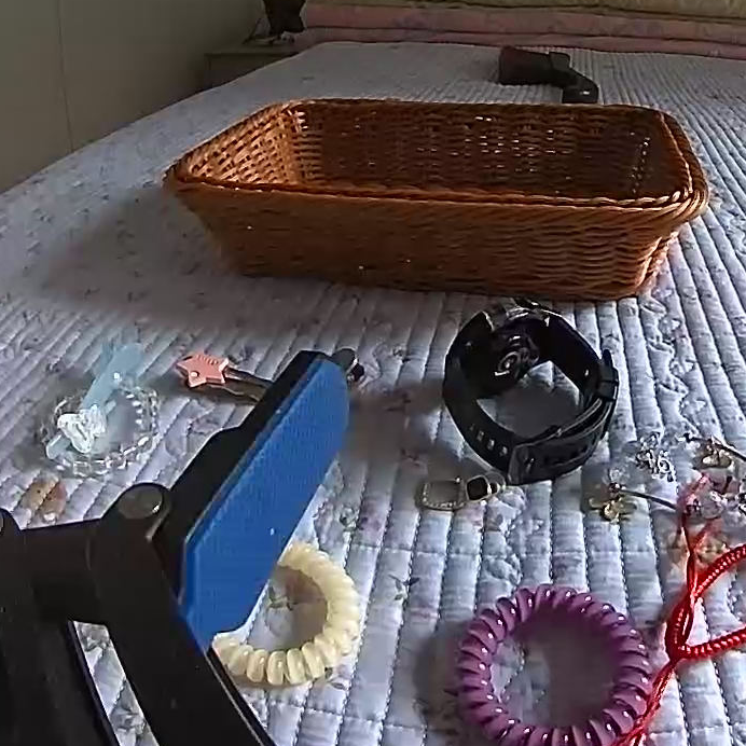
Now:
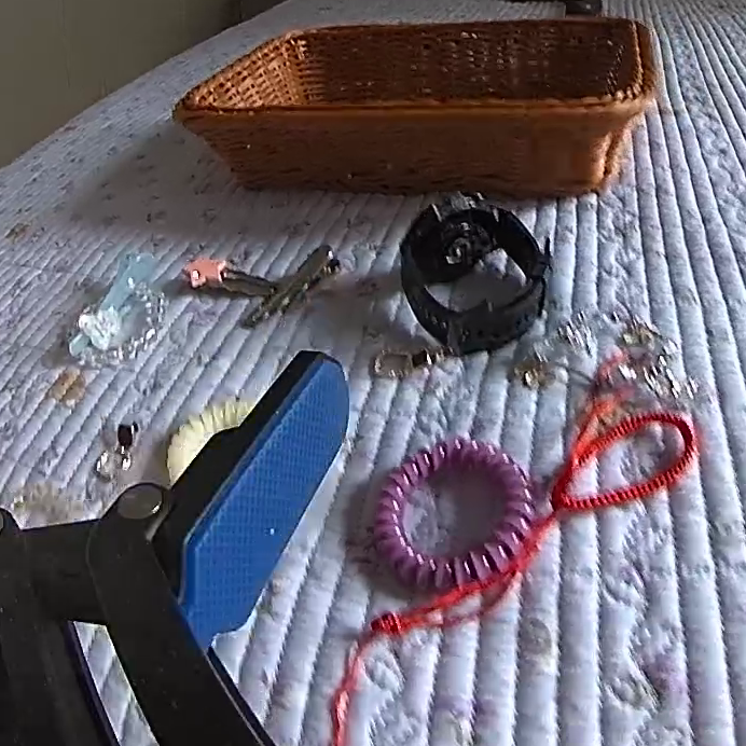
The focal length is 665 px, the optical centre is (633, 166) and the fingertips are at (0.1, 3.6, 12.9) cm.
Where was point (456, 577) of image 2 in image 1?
out of view
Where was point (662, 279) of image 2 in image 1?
[725, 392]
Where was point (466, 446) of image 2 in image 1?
[556, 594]
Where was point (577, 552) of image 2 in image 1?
[701, 703]
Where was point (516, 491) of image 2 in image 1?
[629, 645]
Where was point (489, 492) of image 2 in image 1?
[584, 644]
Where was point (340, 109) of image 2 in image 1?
[347, 193]
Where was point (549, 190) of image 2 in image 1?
[586, 293]
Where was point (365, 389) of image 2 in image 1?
[414, 523]
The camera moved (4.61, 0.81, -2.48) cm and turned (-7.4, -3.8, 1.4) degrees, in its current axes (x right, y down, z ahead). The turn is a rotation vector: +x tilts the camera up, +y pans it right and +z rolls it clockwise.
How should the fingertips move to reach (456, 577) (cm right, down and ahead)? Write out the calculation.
In image 1: out of view, so can't triangulate
Estimated depth ~ 15.2 cm
Right of the camera ~ -4.8 cm
Down from the camera ~ 11.2 cm
From the fingertips = (right, down, depth) - fingertips = (-4.8, 11.2, 15.2) - (0.1, 3.6, 12.9) = (-4.9, 7.6, 2.3) cm
Between the fingers? no
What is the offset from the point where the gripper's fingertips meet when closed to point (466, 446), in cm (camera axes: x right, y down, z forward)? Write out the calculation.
In image 1: (556, 594)
Lens distortion: large, but it mostly cancels out here
With the camera's turn undone = (556, 594) rotated by (7.4, 3.8, -1.4) degrees = (613, 481)
Disparity in x = 613 - 466 = 147 px
Pixels from centre = 613 - 633 = -20 px
Depth = (focal length * move right - pixels from centre * move ahead) / disparity = (665 * 4.61 - (-20) * (-2.48)) / 147 = (3065.65 - 49.6) / 147 = 3016.05 / 147 = 20.5 cm
Right of the camera ~ -5.6 cm
Down from the camera ~ 9.5 cm
From the fingertips = (right, down, depth) - fingertips = (-5.6, 9.5, 20.5) - (0.1, 3.6, 12.9) = (-5.7, 5.9, 7.6) cm
Between the fingers? no
